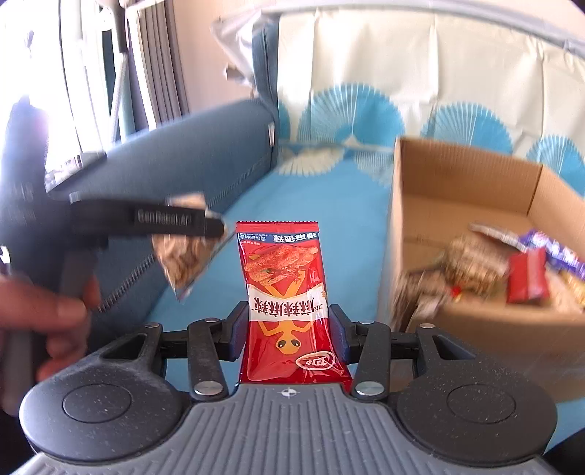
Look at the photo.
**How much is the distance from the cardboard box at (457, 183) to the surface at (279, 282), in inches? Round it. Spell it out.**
fifteen inches

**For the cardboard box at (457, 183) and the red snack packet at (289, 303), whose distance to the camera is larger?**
the cardboard box

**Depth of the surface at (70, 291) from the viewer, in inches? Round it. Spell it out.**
five inches

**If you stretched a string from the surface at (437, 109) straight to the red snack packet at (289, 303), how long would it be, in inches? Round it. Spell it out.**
twenty-four inches

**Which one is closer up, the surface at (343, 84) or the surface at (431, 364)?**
the surface at (431, 364)

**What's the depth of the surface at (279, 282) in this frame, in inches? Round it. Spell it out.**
six inches

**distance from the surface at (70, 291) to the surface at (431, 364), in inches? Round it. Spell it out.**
seven inches

